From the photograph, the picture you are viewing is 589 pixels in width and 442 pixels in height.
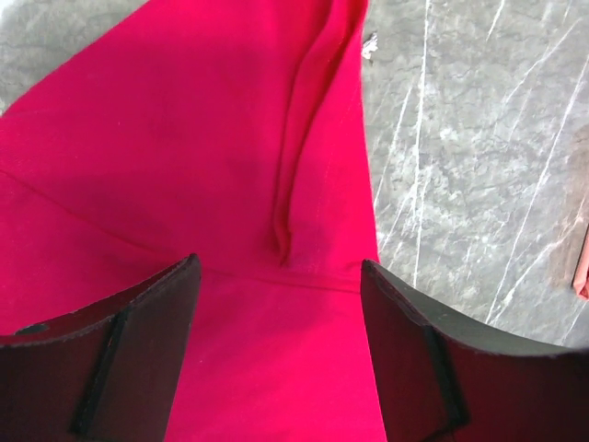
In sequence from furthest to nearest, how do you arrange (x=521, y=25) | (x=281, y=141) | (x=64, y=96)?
1. (x=521, y=25)
2. (x=281, y=141)
3. (x=64, y=96)

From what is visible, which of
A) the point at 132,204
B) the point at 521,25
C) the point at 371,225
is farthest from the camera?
the point at 521,25

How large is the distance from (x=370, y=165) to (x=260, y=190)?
73mm

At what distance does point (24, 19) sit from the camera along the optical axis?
113mm

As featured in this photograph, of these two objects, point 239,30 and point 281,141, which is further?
point 281,141

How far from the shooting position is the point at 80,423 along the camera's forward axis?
72 millimetres

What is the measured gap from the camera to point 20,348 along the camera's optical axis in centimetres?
5.4

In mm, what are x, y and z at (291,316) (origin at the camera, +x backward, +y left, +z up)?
(-201, 1, -52)

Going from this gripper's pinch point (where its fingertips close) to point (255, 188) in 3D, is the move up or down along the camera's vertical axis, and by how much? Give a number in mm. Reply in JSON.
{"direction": "up", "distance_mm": 34}

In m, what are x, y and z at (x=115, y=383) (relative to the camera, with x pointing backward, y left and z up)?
(-0.081, 0.040, -0.036)

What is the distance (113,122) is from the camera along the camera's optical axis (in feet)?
0.44

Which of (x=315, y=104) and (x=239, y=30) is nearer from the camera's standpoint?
(x=239, y=30)

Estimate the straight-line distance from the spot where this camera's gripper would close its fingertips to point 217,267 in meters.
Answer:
0.04

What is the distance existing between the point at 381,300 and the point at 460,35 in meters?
0.19

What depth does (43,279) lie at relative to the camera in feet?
0.44

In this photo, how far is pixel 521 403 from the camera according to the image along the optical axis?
0.05m

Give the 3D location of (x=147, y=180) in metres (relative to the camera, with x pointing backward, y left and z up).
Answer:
(-0.145, 0.059, 0.018)

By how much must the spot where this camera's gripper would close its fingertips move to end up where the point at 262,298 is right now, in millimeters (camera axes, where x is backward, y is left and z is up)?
(-40, 10, -22)

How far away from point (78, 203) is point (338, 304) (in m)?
0.15

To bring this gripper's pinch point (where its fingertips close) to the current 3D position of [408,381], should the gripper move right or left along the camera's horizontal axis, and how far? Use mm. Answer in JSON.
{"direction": "right", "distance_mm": 34}

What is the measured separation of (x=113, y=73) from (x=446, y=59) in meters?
0.19

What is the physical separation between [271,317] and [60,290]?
0.329 feet

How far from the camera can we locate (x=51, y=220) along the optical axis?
0.13 meters

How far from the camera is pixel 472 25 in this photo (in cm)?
22.6

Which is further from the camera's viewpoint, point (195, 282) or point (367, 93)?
point (367, 93)

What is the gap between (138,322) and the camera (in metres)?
0.09

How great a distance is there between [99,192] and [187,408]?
11.6 cm
